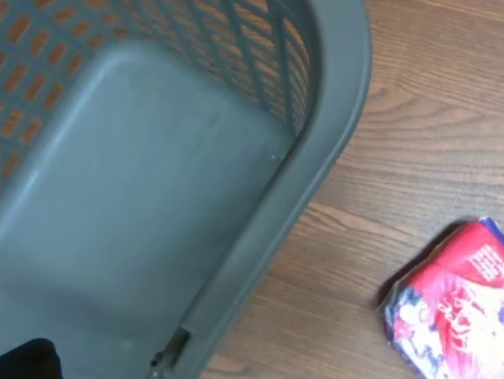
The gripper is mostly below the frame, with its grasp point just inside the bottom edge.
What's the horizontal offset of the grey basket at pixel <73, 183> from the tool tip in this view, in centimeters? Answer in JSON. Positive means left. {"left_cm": 21.9}
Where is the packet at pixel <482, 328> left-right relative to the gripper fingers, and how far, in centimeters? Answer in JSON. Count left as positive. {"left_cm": -13.5}
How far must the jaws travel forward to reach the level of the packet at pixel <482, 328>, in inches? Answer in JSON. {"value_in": 8.8}
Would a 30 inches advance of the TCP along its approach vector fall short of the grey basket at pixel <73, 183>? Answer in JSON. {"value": false}
